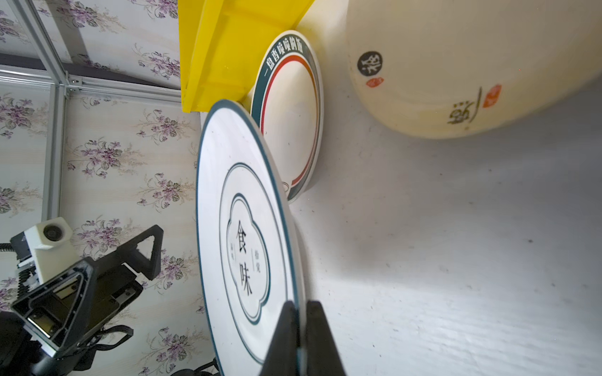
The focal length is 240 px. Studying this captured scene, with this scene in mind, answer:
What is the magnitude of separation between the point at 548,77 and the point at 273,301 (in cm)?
15.5

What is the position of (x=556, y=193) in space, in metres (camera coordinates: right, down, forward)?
(0.103, 0.002, 0.097)

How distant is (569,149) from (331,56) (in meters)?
0.173

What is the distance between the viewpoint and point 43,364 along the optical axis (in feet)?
0.937

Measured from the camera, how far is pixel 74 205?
67.4cm

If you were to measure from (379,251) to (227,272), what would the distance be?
0.116m

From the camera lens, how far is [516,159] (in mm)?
107

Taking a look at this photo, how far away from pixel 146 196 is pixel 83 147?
0.220 meters

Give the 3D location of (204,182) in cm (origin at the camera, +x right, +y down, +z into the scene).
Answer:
(-8.2, -0.4, 20.2)

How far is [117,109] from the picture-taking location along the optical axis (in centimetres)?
77.3

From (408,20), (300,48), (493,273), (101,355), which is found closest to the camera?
(493,273)

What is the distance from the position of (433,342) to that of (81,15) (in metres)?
0.928

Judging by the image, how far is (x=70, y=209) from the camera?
2.191ft

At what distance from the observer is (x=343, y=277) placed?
0.215 meters

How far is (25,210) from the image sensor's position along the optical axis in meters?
0.621

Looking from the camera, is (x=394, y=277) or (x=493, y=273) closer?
(x=493, y=273)

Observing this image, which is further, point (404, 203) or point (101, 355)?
point (101, 355)

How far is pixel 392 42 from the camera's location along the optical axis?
0.519ft

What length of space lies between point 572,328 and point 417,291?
6.6 centimetres

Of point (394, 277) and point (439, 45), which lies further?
point (394, 277)

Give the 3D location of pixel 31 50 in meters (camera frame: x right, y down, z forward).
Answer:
(-0.758, -0.363, 0.652)

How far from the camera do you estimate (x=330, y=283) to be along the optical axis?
0.231 metres

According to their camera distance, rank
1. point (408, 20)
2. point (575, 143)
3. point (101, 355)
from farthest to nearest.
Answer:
point (101, 355) > point (408, 20) > point (575, 143)
